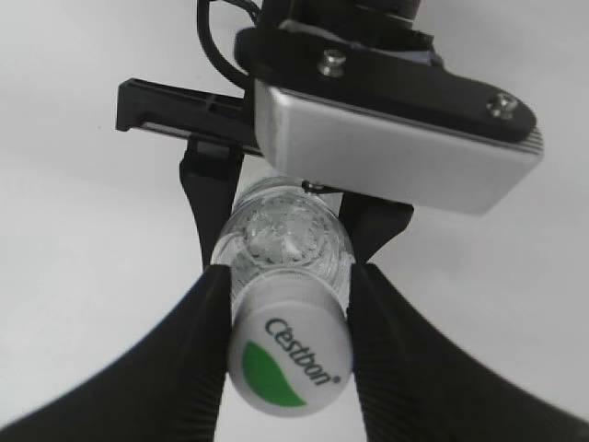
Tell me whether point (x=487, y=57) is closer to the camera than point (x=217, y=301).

no

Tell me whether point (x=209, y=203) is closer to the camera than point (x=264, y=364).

no

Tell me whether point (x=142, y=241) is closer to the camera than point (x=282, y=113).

no

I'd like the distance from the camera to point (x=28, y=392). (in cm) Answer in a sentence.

Point (x=28, y=392) has a depth from the camera of 29.0 cm.

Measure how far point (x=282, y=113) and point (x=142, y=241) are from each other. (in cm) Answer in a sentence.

Point (x=142, y=241) lies at a distance from point (x=282, y=113) of about 20.7 cm.

